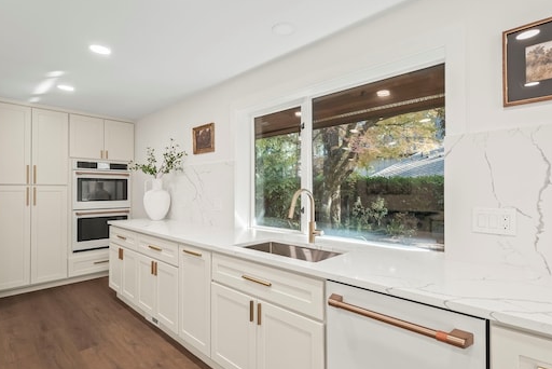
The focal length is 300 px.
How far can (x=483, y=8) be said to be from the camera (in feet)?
4.57

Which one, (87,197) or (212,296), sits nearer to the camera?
(212,296)

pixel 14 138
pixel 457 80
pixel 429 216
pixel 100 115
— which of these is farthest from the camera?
pixel 100 115

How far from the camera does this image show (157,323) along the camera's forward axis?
2531 millimetres

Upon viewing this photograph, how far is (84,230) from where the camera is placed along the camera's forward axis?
12.6 feet

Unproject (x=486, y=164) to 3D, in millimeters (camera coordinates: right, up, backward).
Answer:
(960, 90, -1356)

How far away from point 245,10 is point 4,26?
4.96ft

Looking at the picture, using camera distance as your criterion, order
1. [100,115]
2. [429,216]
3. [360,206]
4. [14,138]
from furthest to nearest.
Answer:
[100,115] → [14,138] → [360,206] → [429,216]

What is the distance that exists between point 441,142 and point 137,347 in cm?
256

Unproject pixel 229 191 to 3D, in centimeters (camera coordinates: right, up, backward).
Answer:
(-43, -7, -281)

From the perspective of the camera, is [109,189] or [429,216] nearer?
[429,216]

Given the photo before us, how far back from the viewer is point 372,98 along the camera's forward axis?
6.61 ft

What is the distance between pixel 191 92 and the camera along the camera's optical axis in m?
3.15

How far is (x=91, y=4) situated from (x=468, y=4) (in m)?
1.95

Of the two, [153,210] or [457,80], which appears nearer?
[457,80]

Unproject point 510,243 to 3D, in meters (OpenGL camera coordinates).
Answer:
(1.02, -0.26, -1.29)

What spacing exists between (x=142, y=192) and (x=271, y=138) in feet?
7.72

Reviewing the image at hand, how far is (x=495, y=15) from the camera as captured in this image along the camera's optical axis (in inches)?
53.5

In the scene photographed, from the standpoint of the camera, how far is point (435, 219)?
1.70m

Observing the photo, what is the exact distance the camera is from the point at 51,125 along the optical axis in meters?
3.65

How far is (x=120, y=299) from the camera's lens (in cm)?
325

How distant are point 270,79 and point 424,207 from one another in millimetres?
1518

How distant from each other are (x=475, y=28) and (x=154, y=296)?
2.80m
